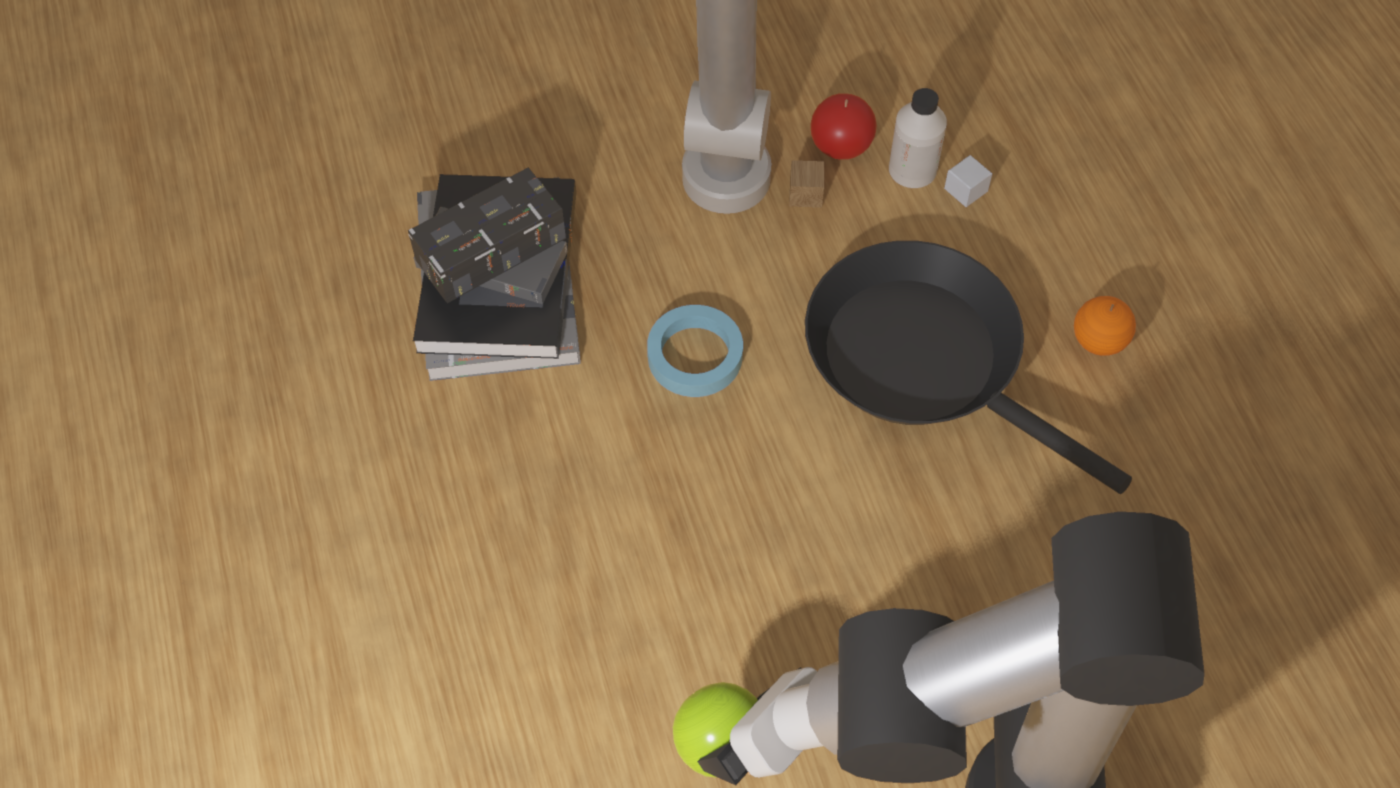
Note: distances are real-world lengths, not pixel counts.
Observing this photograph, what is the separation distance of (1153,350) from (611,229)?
63.4 cm

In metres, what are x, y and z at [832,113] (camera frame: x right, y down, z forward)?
(0.155, -0.329, 1.881)

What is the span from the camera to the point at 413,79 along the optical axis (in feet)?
6.56

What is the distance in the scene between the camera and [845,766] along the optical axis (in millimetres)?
1232

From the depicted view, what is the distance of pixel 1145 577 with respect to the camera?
3.598ft

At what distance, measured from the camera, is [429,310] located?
176.1 centimetres

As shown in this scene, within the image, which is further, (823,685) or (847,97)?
(847,97)

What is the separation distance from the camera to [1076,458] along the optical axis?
1655 millimetres

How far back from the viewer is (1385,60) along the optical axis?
201.5cm

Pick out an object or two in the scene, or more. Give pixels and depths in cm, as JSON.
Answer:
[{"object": "cube", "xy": [806, 183], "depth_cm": 186.7}]

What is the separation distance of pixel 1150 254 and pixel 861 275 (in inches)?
13.50

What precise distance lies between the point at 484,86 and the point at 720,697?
0.93m

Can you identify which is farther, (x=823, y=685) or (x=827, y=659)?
(x=827, y=659)

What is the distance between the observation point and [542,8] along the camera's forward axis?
2062 millimetres

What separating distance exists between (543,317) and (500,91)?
0.38 m

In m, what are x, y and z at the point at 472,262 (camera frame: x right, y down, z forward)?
(-0.243, -0.140, 1.711)

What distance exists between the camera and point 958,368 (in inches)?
69.99

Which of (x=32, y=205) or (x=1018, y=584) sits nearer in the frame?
(x=1018, y=584)
